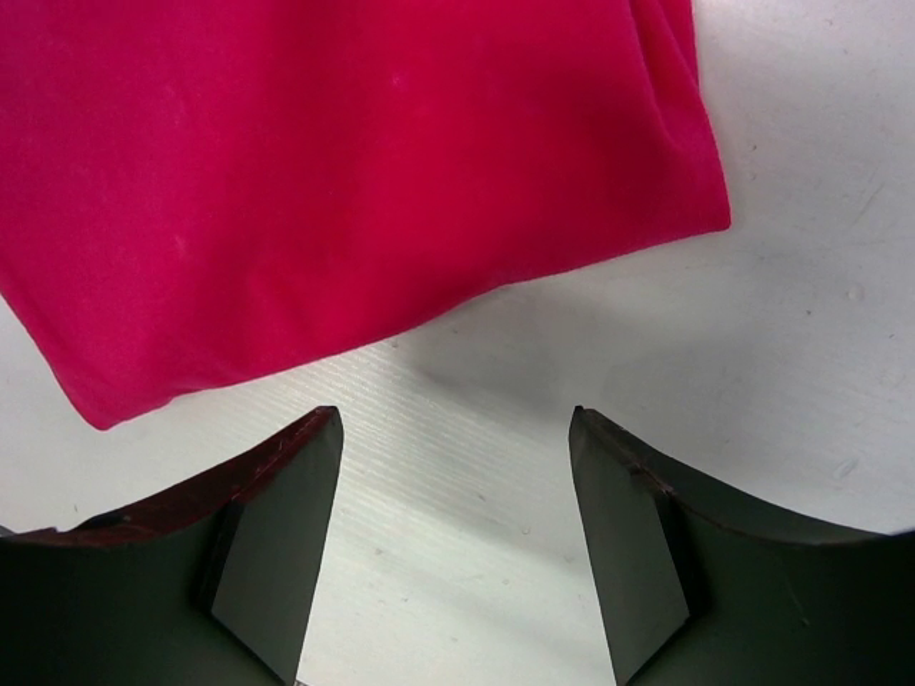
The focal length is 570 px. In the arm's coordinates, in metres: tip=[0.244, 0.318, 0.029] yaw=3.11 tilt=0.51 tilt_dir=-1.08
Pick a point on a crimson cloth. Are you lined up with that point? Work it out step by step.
Crimson cloth: at (252, 186)
Spot straight below the gripper: (475, 378)
Offset right in the picture ≈ -0.051 m
Offset up in the picture ≈ 0.058 m
Picture right, in the arm's axes = (cos(yaw), sin(yaw)) = (cos(3.11), sin(3.11)) = (-1.000, 0.032)
Picture up, in the arm's axes = (-sin(yaw), cos(yaw)) = (-0.032, -1.000)
Move = offset right × picture right + offset up × picture up = -0.051 × (-1.000, 0.032) + 0.058 × (-0.032, -1.000) = (0.049, -0.060) m
Target = tip + move = (0.244, 0.318) + (0.049, -0.060) = (0.293, 0.258) m
Length of the move = √(0.049² + (-0.060)²) = 0.077 m
Lined up (within 0.02 m)? 0.077 ≥ 0.02, so no
